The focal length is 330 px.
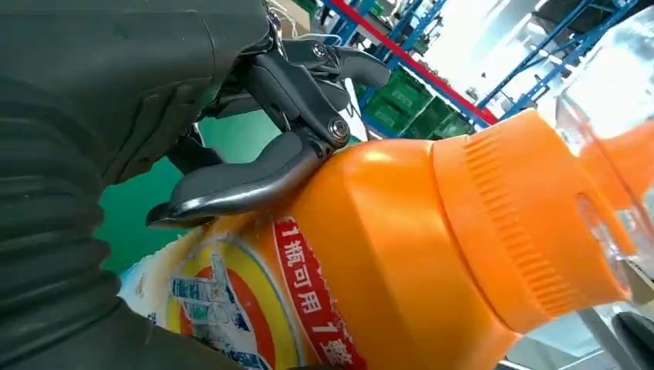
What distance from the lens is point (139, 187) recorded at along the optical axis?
1.076 ft

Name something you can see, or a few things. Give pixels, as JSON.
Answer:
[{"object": "ribbed cap", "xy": [533, 223]}]
